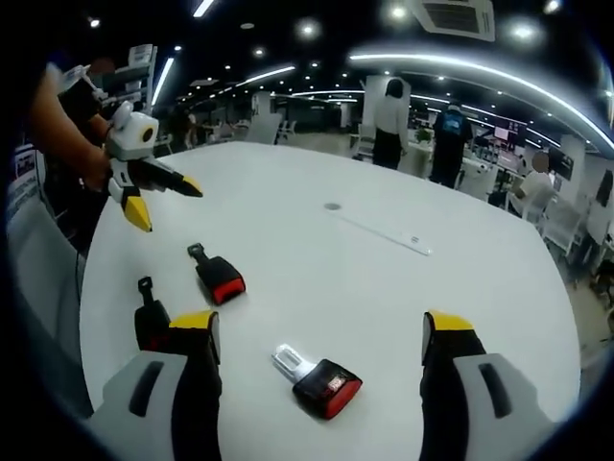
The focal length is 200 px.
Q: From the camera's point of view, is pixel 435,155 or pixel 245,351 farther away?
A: Pixel 435,155
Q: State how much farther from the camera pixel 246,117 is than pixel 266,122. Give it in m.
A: 3.72m
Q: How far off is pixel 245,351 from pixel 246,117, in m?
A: 6.55m
